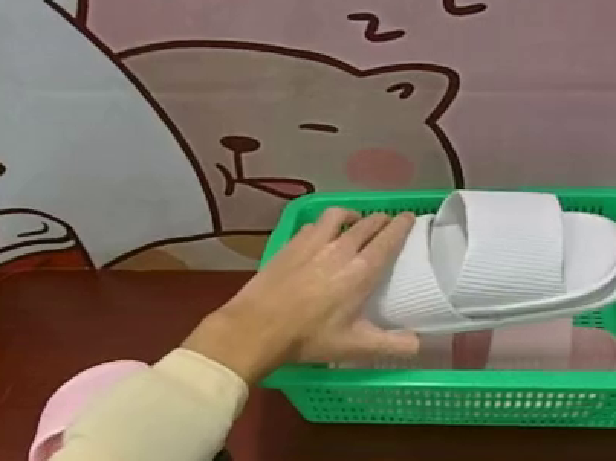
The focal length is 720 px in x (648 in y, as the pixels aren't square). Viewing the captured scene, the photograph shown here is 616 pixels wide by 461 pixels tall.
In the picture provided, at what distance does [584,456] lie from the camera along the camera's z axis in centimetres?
53.2

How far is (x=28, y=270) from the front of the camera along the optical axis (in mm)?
825

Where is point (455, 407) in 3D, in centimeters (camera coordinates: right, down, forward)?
(11.4, 15.1, 53.6)

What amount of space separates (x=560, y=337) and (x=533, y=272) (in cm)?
10.8

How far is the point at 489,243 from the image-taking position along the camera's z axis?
48.1 cm

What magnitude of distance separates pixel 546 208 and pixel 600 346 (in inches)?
5.88

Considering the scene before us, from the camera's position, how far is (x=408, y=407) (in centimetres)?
54.0

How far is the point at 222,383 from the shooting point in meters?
0.396

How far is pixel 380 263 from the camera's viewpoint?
477 mm

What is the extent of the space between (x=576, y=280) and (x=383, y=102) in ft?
0.812

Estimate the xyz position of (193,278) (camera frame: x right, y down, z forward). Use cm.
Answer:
(-12.6, 6.1, 81.9)

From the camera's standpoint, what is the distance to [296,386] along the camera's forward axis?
21.47 inches

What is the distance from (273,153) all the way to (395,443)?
1.010 feet

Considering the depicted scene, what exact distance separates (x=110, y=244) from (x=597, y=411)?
1.737ft

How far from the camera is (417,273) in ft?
1.611

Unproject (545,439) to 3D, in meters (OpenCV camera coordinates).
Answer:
(0.191, 0.186, 0.551)

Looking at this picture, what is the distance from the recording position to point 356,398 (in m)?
0.541
